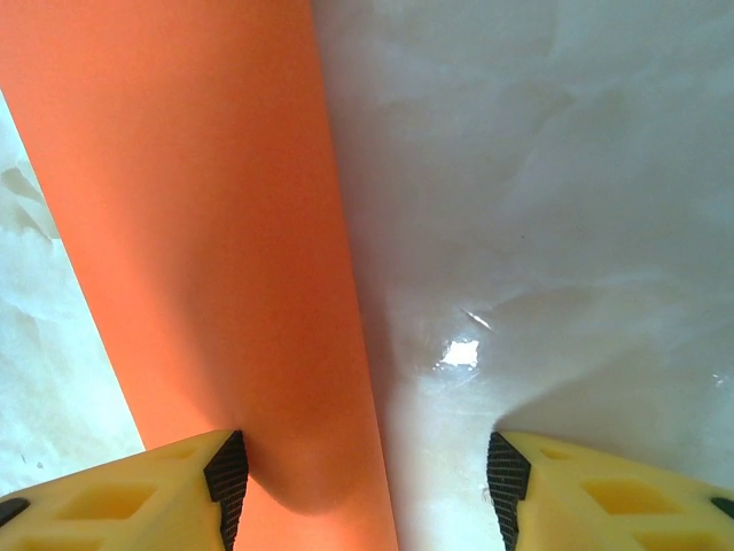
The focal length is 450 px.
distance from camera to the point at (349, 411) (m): 0.10
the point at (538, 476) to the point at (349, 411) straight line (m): 0.04
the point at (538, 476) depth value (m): 0.07
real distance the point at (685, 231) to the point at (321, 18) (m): 0.07
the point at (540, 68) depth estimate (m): 0.06
